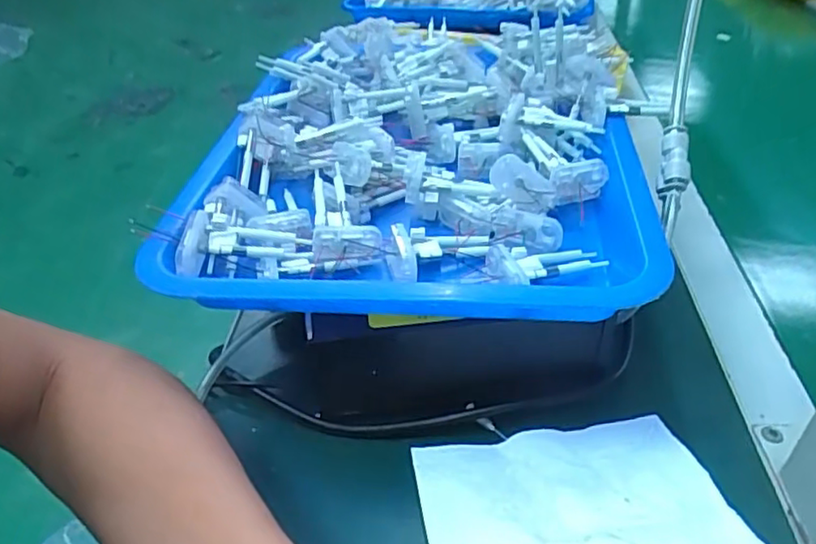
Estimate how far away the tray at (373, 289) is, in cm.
42.9
